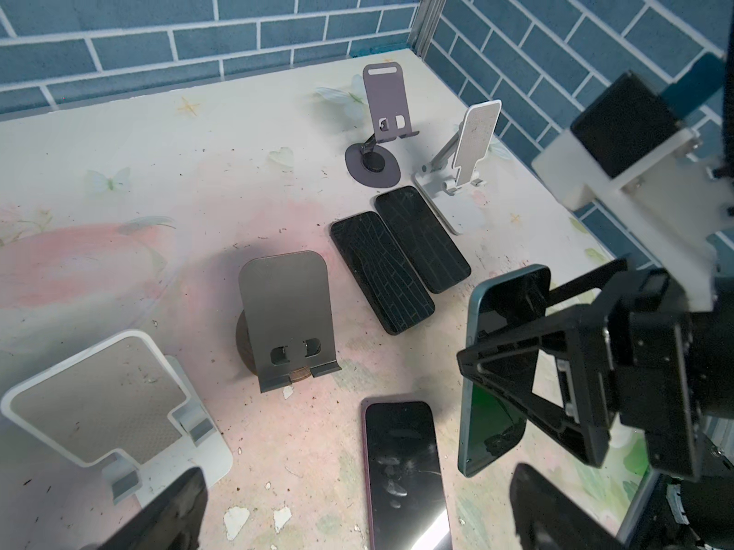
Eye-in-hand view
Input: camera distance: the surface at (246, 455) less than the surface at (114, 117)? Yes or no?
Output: Yes.
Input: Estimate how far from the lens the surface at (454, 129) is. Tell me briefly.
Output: Estimated at 55.7 centimetres.
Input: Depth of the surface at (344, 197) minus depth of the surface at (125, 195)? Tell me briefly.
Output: Roughly 8.6 centimetres farther from the camera.
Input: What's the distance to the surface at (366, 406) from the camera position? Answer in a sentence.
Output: I'd estimate 29.3 centimetres.
